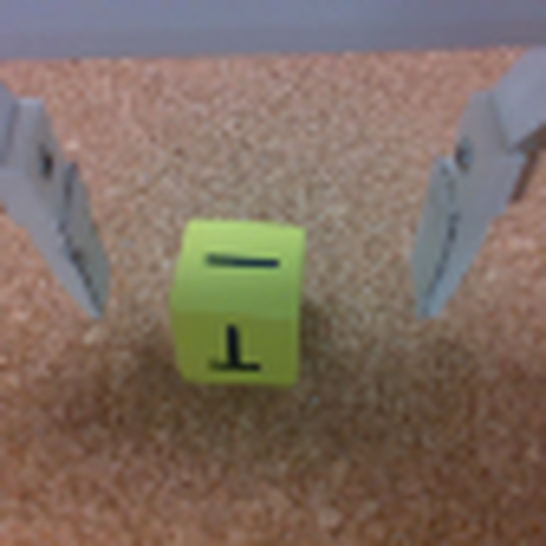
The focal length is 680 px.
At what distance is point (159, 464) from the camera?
186mm

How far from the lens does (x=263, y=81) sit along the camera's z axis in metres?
0.310

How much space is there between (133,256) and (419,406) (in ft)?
0.359

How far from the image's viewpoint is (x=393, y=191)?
0.261 metres

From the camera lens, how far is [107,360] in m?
0.210

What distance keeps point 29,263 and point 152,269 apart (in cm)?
4.3

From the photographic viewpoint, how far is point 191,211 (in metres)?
0.255

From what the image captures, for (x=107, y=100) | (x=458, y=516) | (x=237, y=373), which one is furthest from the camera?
(x=107, y=100)

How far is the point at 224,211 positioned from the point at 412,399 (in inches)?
3.96

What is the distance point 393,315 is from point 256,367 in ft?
0.168

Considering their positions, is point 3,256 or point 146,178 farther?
point 146,178

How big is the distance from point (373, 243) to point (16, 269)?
0.124m

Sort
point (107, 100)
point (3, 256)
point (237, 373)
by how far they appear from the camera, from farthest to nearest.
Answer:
point (107, 100), point (3, 256), point (237, 373)

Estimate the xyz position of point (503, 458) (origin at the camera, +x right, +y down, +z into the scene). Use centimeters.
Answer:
(6.1, 5.0, 18.8)

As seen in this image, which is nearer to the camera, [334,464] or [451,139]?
[334,464]

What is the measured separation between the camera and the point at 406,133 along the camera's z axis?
284 mm

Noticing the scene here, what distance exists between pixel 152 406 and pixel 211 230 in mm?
54

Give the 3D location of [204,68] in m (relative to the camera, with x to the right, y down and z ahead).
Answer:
(-0.035, -0.095, 0.317)

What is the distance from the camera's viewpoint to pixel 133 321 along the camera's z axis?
0.220m

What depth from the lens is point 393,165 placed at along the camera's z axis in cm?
27.1

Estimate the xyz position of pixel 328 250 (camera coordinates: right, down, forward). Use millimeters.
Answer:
(17, -8, 241)

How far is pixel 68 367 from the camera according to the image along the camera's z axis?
208 millimetres

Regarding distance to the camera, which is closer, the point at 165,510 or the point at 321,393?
the point at 165,510
